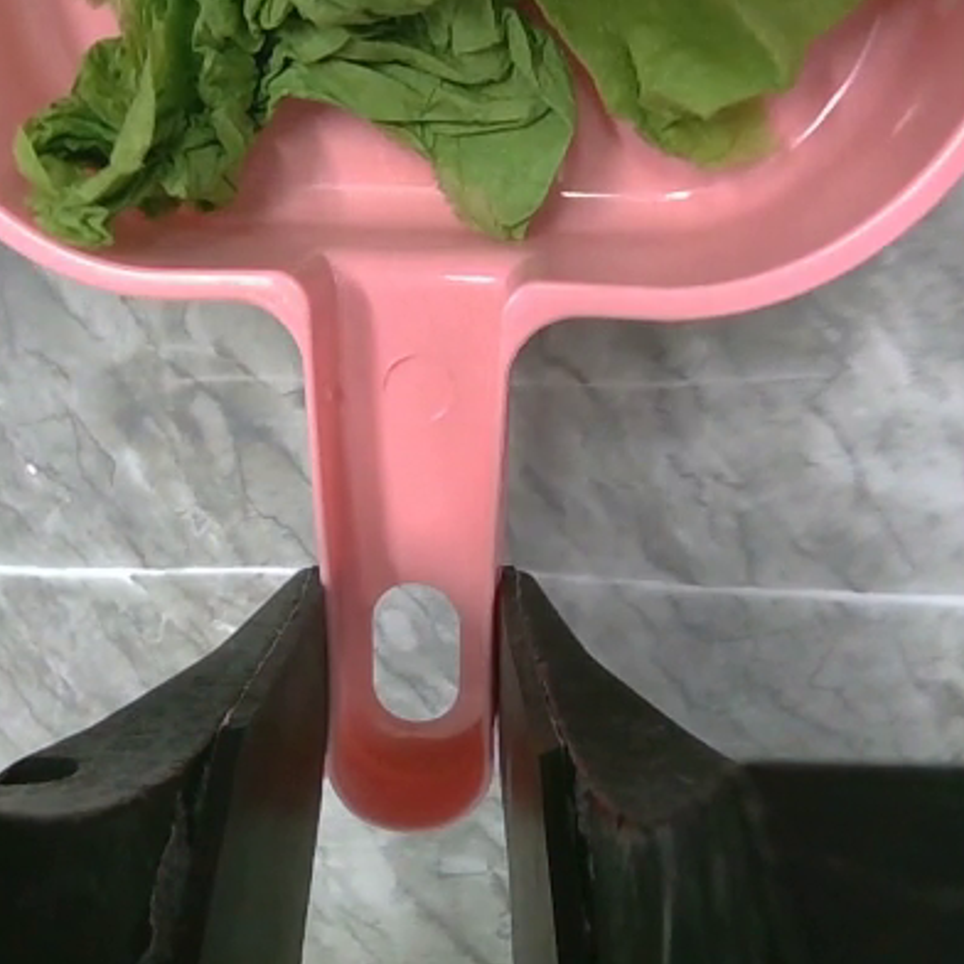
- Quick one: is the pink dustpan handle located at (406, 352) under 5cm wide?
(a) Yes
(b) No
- (a) Yes
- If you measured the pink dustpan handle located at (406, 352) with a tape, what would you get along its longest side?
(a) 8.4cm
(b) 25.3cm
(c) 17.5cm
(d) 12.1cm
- (a) 8.4cm
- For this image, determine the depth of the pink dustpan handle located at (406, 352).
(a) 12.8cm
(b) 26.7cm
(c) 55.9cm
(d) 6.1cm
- (a) 12.8cm
